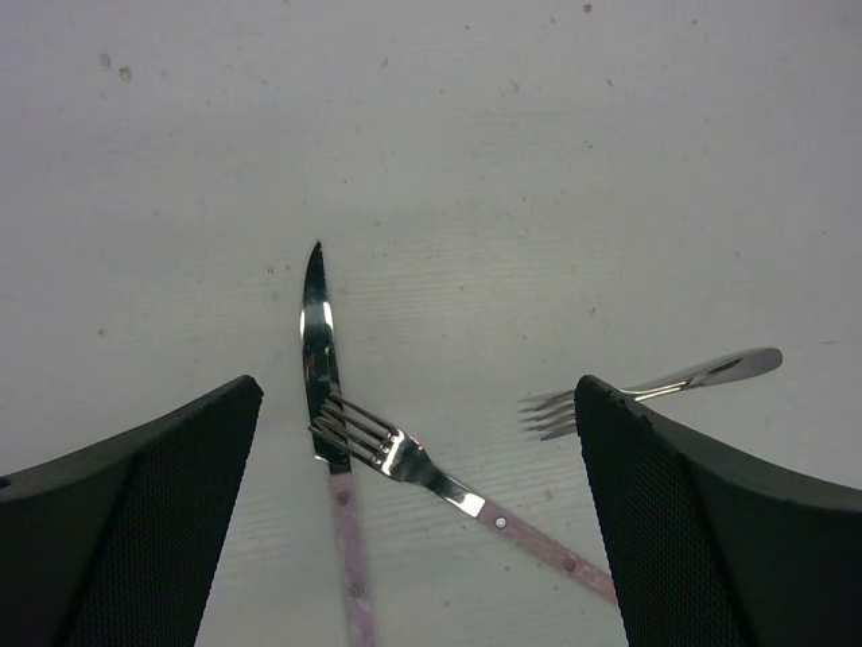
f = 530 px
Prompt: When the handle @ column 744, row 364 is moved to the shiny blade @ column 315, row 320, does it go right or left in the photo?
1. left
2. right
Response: 1.

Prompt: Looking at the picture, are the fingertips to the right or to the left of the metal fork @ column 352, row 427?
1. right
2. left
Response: 1.

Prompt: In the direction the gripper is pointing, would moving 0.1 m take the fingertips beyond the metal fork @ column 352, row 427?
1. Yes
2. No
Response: 1.

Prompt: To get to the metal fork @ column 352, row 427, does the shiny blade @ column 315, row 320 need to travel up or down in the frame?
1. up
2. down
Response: 2.

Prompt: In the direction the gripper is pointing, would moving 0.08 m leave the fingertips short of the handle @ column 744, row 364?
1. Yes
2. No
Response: 1.

